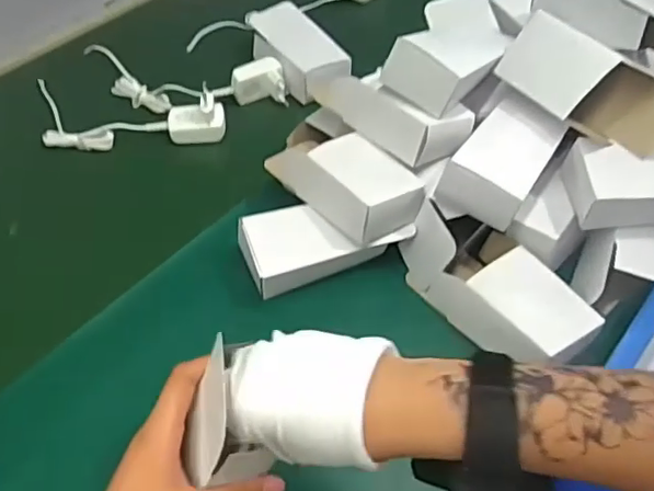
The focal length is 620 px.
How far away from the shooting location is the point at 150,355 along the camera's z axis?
502mm

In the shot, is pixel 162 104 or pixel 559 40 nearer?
pixel 559 40

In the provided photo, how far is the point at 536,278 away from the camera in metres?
0.51

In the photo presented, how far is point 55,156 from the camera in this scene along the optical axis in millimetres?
744

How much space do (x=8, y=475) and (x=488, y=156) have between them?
17.75 inches

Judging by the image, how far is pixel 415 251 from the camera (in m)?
0.55

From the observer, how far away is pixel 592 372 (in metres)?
0.31

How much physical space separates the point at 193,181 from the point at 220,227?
9.33 inches

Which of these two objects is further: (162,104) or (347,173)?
(162,104)

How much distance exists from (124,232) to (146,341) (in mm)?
318

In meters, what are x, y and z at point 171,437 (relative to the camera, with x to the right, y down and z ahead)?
(-0.092, 0.113, 0.369)

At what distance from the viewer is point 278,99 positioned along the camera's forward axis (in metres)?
0.71

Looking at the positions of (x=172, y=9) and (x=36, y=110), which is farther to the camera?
(x=172, y=9)

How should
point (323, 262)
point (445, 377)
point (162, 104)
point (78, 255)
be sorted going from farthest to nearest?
point (78, 255) > point (162, 104) > point (323, 262) > point (445, 377)

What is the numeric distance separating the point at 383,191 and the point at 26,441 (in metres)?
0.34

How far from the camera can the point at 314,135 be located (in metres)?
0.62

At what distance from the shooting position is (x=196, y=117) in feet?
2.19

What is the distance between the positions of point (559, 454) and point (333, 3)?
0.71 m

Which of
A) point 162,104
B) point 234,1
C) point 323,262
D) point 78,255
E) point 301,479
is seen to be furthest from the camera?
point 234,1

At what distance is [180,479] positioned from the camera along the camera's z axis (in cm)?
36.0

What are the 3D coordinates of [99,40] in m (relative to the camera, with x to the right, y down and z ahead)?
(-0.298, -0.269, 0.788)

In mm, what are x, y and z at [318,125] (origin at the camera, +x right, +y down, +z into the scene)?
(-9, -121, 620)

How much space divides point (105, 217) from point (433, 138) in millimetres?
456
